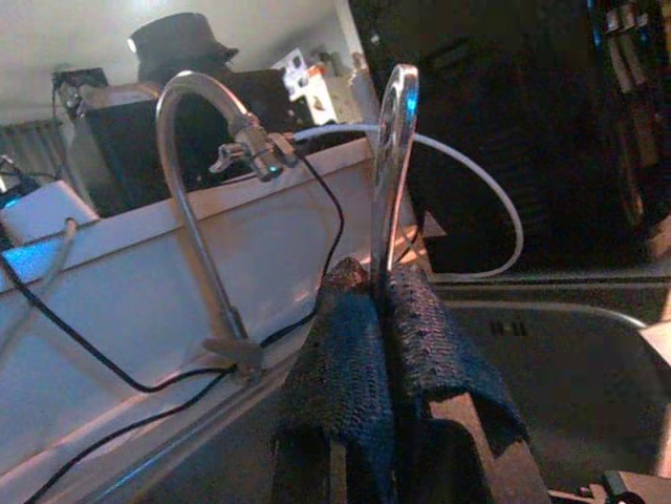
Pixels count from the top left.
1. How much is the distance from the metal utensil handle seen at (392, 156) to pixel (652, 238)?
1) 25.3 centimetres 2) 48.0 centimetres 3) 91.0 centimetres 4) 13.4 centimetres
2
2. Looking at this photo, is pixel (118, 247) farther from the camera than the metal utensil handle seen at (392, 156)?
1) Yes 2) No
1
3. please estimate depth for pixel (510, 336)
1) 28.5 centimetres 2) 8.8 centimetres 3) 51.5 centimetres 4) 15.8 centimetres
3
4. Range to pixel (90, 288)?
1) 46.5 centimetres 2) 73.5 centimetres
1
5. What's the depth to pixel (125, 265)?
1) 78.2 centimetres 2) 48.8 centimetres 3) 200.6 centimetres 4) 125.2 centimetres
2
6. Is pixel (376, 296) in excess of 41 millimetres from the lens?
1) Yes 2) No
1
